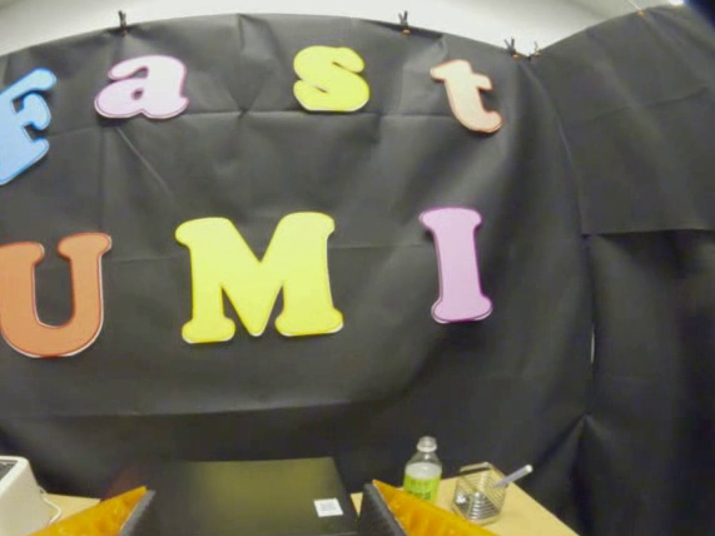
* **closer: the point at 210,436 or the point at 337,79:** the point at 210,436
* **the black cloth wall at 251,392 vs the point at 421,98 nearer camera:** the black cloth wall at 251,392
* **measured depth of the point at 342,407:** 824 mm
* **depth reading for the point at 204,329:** 779 mm
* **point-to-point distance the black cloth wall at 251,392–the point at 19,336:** 549 mm
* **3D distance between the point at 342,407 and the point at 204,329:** 354 mm
